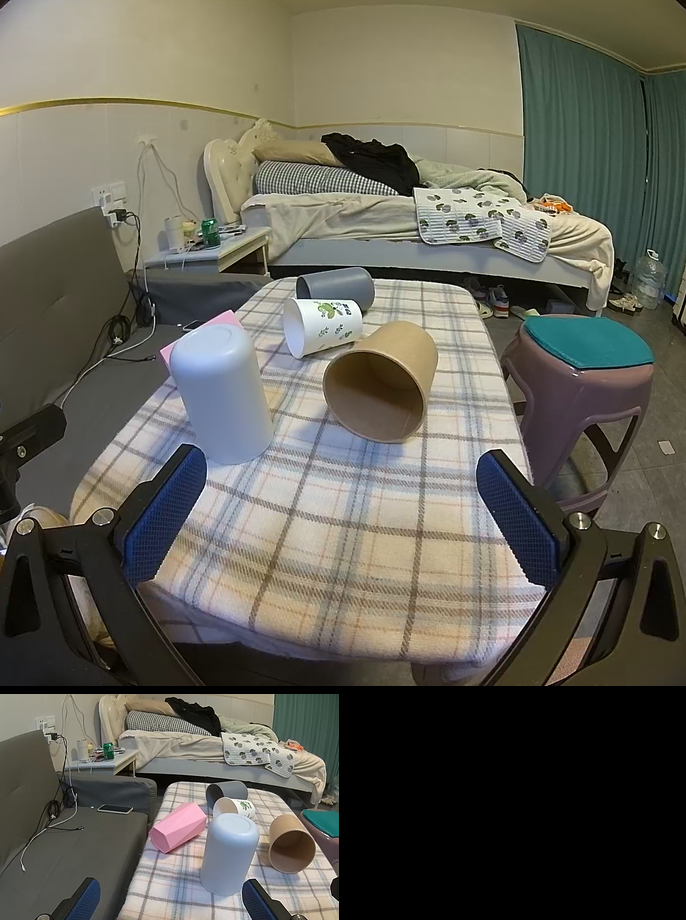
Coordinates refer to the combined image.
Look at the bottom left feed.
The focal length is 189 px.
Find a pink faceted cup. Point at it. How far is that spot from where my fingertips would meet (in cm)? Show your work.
Where the fingertips would meet: pixel (170, 877), depth: about 13.1 cm
Pink faceted cup: pixel (177, 828), depth: about 31.5 cm
Ahead = object depth - fingertip depth = 31.5 - 13.1 = 18.4 cm
Right of the fingertips: about 1.3 cm
Down from the fingertips: about -3.5 cm
Straight-line distance = sqrt(ahead^2 + right^2 + down^2) = sqrt(18.4^2 + 1.3^2 + (-3.5)^2) = 18.8 cm
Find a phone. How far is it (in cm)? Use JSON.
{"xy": [115, 809], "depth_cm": 86.9}
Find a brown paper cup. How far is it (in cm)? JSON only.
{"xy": [291, 843], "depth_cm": 33.1}
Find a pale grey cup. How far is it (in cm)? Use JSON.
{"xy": [228, 853], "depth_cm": 21.6}
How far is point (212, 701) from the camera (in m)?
2.331
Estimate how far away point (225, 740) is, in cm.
138.9
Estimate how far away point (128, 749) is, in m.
1.372
